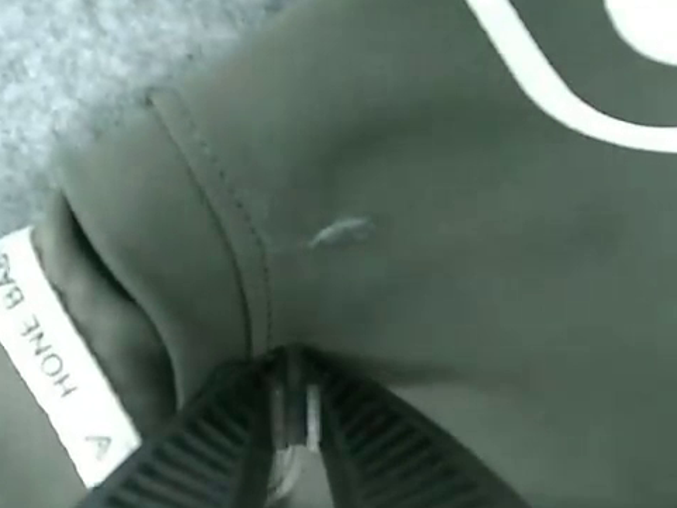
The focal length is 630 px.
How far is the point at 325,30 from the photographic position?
10.4 cm

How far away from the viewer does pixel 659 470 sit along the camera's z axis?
4.97 inches

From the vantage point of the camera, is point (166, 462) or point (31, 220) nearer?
point (166, 462)

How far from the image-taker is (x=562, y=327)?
0.118m

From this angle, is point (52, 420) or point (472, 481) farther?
point (52, 420)

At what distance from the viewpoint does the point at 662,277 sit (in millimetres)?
116

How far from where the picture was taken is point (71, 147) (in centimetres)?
11.9

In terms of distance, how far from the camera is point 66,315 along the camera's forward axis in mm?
111

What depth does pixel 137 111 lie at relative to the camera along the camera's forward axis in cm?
11.4

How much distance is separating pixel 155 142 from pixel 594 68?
0.076 meters

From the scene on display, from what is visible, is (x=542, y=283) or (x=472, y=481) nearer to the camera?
(x=472, y=481)

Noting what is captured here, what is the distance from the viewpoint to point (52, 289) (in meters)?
0.111

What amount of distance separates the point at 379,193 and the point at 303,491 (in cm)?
6.1

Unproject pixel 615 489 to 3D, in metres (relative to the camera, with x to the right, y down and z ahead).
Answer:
(0.055, 0.047, 0.127)

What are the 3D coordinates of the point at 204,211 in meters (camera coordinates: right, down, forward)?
(-0.023, -0.007, 0.110)

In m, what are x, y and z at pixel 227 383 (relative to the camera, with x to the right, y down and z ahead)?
(-0.020, 0.023, 0.112)

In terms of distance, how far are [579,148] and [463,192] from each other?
21 millimetres

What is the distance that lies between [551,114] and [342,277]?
0.046 meters

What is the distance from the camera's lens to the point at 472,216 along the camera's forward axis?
0.370ft

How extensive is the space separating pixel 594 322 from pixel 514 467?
3.3 cm
